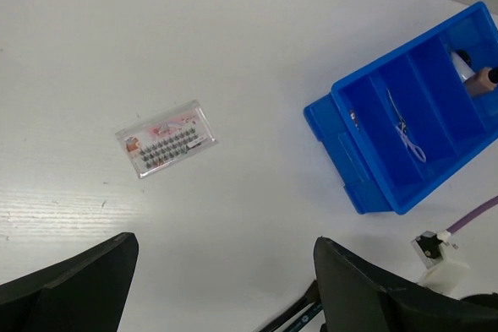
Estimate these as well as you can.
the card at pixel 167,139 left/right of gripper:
left
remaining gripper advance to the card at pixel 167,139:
261 mm
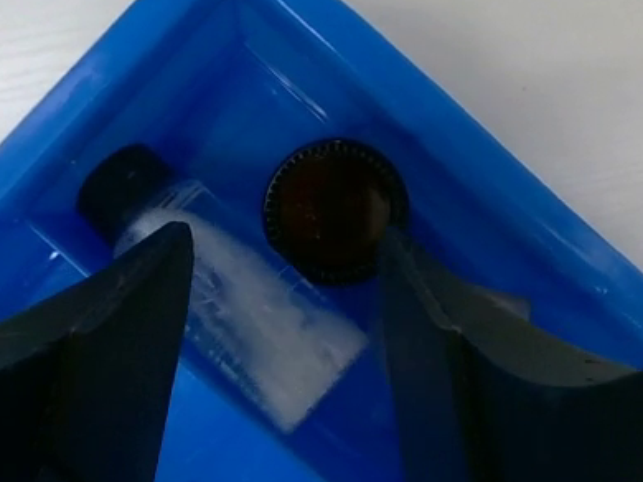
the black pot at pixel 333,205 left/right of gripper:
right
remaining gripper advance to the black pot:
31 mm
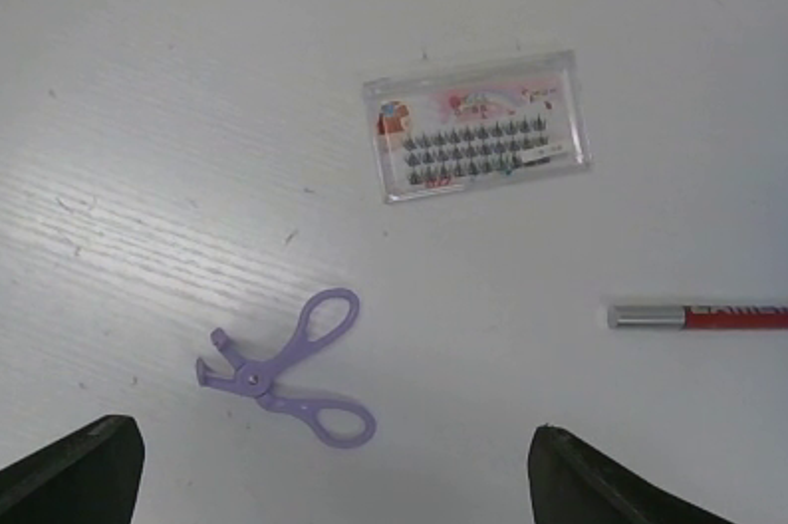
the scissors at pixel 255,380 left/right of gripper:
left
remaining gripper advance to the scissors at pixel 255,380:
166 mm
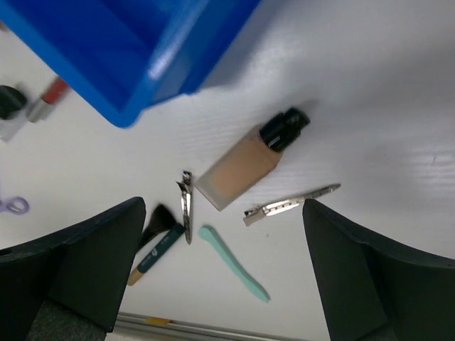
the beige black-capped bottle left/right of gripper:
right
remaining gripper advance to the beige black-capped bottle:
47 mm
